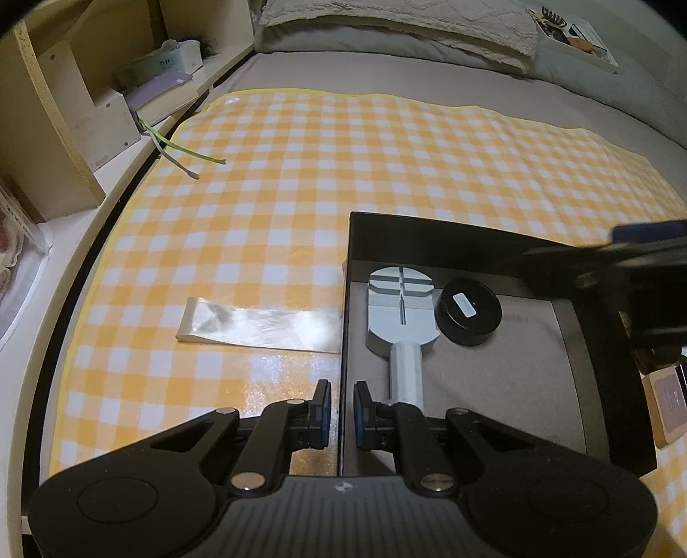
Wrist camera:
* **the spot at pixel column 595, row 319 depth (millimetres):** 197
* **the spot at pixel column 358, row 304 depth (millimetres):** 237
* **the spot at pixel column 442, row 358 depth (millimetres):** 218
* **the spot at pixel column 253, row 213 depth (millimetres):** 287
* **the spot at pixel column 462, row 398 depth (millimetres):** 203
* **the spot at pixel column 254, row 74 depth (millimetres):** 511
